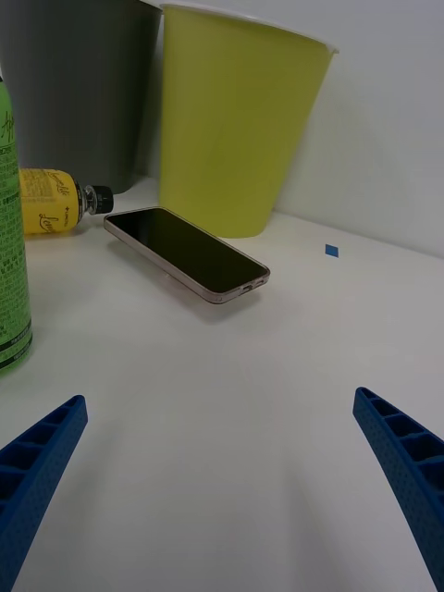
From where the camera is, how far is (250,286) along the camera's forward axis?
313 mm

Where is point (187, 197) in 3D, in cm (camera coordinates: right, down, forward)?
(-4.2, -12.6, 46.1)

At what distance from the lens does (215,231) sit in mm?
482

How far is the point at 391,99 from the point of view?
49.7 centimetres

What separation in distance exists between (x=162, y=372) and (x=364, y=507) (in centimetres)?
15.0

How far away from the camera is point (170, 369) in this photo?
262mm

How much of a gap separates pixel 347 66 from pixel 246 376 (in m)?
0.457

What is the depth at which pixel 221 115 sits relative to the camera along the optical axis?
392 mm

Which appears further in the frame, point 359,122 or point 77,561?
point 359,122

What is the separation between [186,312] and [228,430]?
12.4 centimetres

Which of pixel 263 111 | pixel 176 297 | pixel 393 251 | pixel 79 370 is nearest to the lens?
pixel 79 370

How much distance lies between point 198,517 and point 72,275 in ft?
0.782

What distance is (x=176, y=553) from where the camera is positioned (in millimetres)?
166

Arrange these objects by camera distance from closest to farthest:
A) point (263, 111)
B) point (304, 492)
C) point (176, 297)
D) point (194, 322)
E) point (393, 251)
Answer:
1. point (304, 492)
2. point (194, 322)
3. point (176, 297)
4. point (263, 111)
5. point (393, 251)

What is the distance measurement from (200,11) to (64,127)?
8.19 inches

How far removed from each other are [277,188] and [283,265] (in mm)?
113

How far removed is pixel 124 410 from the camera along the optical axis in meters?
0.225

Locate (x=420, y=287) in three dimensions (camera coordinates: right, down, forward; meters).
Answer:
(0.265, -0.013, 0.478)

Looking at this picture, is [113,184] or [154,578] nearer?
[154,578]

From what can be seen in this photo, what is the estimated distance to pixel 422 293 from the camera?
1.518 feet

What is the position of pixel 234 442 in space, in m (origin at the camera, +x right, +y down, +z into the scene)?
(0.008, 0.090, 0.222)

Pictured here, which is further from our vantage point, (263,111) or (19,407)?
(263,111)

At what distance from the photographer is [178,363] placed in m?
0.268
